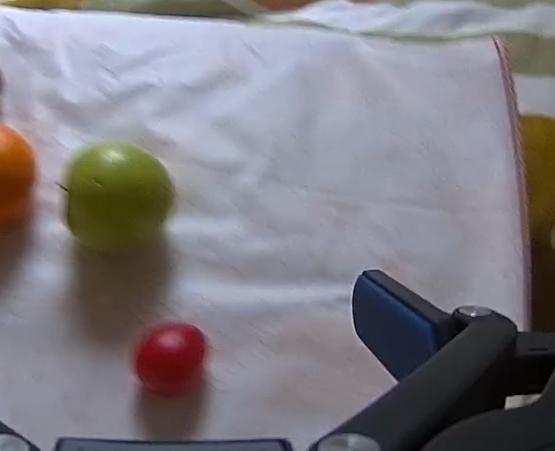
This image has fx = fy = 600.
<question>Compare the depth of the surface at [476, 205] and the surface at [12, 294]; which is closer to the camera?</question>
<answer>surface at [12, 294]</answer>
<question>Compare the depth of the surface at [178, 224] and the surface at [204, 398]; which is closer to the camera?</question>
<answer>surface at [204, 398]</answer>
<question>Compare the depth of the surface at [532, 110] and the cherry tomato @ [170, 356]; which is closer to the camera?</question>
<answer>cherry tomato @ [170, 356]</answer>
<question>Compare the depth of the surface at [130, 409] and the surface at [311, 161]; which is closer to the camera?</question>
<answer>surface at [130, 409]</answer>
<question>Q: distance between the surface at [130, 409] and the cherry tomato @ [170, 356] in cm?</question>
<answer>3.3</answer>
